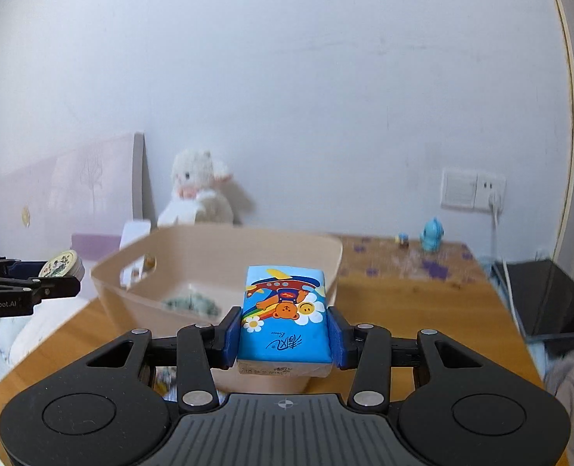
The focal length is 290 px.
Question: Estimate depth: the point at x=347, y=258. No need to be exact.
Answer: 592 mm

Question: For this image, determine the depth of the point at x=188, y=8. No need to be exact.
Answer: 581 mm

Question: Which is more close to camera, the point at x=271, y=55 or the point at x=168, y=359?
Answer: The point at x=168, y=359

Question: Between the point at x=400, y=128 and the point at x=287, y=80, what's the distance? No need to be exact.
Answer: 279 mm

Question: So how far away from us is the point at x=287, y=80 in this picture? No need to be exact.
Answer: 610 mm

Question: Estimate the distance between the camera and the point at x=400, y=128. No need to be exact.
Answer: 591 mm

